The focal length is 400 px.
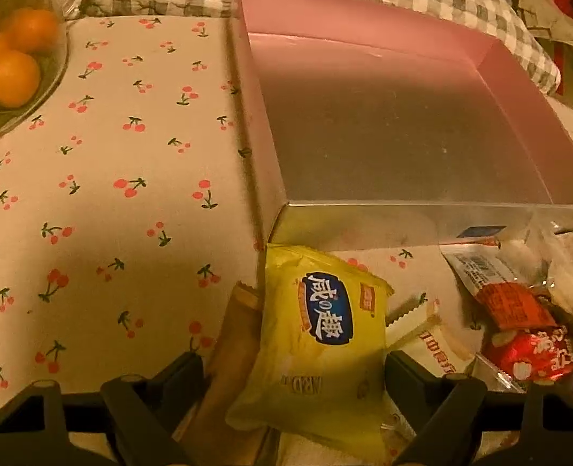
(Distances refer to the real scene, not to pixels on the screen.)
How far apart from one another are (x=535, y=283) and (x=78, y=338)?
27.5 centimetres

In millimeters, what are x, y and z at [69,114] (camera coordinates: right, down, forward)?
(-138, -78, 219)

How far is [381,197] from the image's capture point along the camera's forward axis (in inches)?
9.17

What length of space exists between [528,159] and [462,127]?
0.238ft

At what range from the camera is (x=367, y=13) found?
28.9 centimetres

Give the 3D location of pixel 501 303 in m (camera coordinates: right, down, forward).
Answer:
(0.113, 0.036, 0.186)

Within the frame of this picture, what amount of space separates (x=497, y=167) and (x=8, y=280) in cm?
33.3

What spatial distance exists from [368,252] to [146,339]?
0.123 metres

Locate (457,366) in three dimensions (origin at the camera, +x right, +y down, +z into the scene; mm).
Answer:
(83, 63, 172)

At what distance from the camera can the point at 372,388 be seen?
0.146 meters

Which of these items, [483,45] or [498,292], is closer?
[498,292]

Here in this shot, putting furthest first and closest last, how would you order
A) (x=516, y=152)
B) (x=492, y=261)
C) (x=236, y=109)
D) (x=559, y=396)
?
1. (x=516, y=152)
2. (x=236, y=109)
3. (x=492, y=261)
4. (x=559, y=396)

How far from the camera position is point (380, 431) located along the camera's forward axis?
139 millimetres

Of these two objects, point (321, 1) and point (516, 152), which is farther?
point (516, 152)

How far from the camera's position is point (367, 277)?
182 mm

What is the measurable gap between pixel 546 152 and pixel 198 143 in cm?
27.6

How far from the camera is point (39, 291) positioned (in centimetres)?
16.5

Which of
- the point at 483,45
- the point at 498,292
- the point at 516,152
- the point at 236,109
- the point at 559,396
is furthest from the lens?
the point at 483,45

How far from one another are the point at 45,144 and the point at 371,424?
0.755 ft

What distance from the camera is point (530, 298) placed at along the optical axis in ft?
0.618

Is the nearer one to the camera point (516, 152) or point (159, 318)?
point (159, 318)

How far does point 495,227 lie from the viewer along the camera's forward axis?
21.5 cm

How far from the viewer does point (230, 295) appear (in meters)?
0.186
